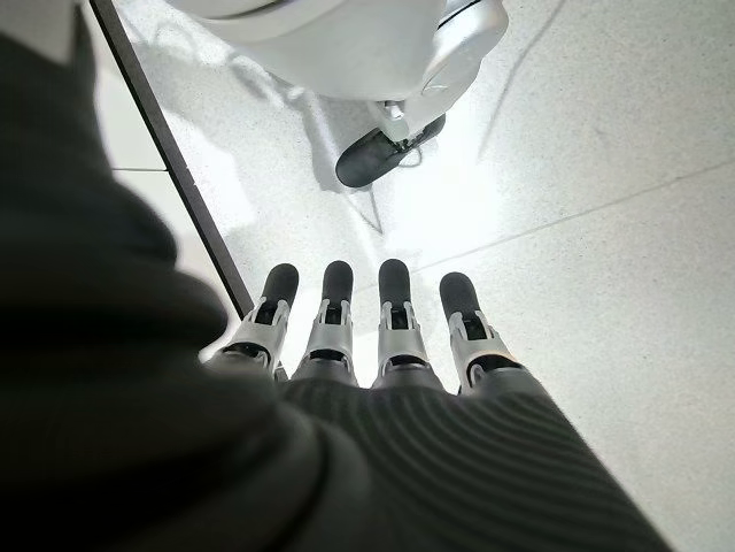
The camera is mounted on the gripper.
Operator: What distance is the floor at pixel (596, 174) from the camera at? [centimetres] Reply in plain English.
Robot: The camera is separated from the floor at pixel (596, 174) by 52 cm.
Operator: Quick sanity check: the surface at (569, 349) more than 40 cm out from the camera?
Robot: Yes.
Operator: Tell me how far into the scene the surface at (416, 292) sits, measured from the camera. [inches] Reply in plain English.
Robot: The camera is separated from the surface at (416, 292) by 23 in.
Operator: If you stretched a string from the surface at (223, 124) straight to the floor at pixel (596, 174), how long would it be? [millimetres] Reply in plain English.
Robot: The distance separating the surface at (223, 124) and the floor at pixel (596, 174) is roughly 590 mm.
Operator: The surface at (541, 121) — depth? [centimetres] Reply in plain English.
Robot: The camera is separated from the surface at (541, 121) by 51 cm.
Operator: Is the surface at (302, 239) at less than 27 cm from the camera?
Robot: No.
